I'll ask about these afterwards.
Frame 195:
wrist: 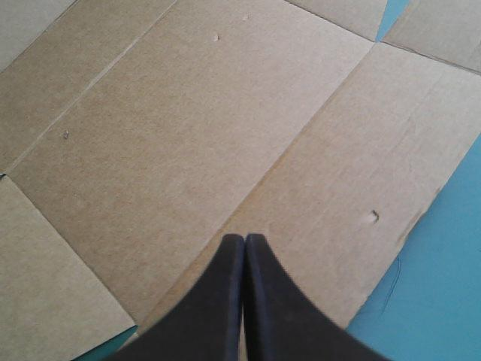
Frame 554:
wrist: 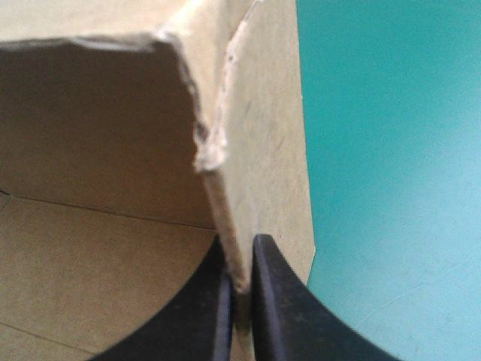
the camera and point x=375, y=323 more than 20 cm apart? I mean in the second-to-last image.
yes
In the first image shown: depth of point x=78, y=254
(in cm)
27.6 cm
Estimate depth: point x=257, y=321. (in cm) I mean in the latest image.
9.0 cm
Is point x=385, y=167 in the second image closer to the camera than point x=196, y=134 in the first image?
yes
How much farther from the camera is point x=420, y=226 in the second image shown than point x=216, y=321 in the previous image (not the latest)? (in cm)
16.8 cm
